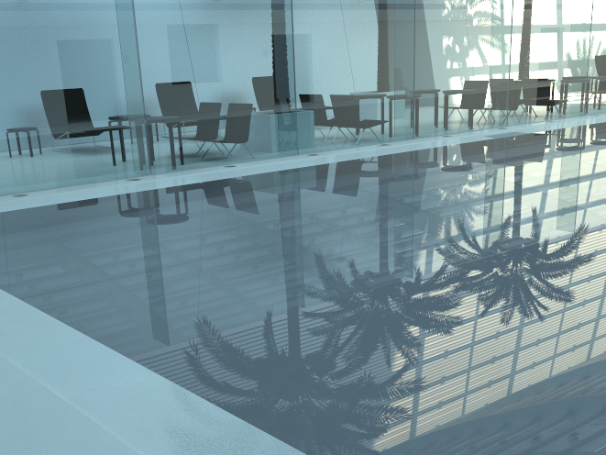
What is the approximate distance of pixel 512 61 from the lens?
17324mm

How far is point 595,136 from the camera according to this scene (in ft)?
50.6

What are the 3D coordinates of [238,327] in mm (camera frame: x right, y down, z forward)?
(-421, 657, 5204)

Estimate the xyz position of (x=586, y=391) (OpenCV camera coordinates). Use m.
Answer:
(1.44, 0.83, 3.99)

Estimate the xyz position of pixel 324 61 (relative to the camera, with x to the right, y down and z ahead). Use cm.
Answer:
(35, -276, 1416)

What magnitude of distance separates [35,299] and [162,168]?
21.4 feet

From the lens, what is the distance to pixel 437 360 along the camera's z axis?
4.49 m

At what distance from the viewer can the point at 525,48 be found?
17527 mm

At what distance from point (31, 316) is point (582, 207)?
19.2 feet

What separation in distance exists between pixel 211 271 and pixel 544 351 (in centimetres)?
304

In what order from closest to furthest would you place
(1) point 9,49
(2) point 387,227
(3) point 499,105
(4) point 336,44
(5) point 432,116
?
(2) point 387,227 → (1) point 9,49 → (4) point 336,44 → (5) point 432,116 → (3) point 499,105

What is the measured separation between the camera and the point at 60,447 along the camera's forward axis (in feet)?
11.5

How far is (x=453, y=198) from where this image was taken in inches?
377

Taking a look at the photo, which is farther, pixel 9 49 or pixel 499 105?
pixel 499 105

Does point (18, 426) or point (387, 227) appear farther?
point (387, 227)

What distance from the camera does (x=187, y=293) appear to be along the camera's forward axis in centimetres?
607

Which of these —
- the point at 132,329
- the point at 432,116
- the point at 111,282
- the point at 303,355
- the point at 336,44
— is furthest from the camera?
the point at 432,116

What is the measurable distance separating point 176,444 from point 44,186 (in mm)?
8464

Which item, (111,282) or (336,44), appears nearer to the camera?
(111,282)

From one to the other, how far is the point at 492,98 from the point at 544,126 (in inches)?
53.9

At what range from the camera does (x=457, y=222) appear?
8.23m

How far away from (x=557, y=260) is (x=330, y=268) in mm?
1860

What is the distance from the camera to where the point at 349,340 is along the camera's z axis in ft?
16.0
